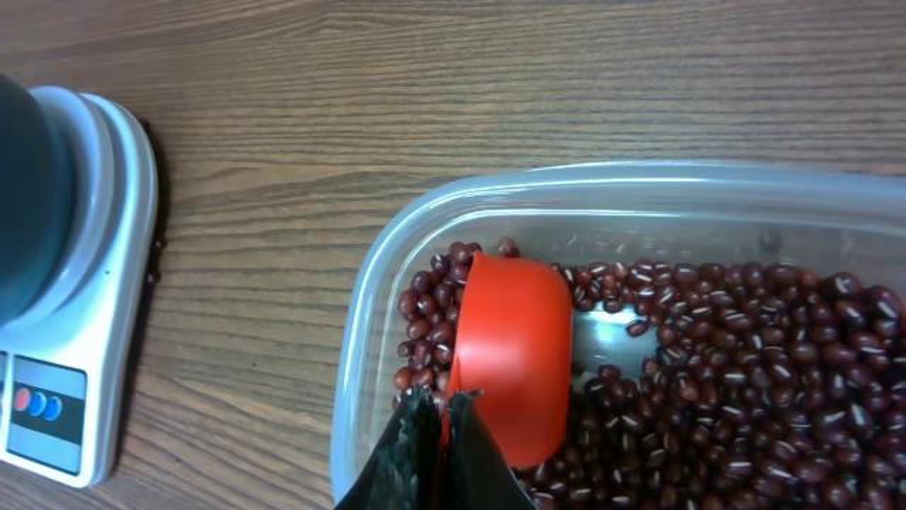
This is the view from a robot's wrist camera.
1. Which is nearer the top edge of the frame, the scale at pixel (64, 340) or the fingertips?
the scale at pixel (64, 340)
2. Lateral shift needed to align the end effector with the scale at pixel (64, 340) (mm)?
213 millimetres to the left
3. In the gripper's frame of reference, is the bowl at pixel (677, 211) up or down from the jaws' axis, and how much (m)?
0.034 metres up
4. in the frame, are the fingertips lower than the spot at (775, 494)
nope
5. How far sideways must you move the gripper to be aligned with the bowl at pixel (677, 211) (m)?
0.055 metres to the right
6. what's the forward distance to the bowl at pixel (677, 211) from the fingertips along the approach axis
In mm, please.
33 millimetres
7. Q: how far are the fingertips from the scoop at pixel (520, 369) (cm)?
3.4 centimetres
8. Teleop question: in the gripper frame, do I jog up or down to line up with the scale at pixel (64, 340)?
down
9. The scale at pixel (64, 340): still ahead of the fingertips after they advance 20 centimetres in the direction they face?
nope
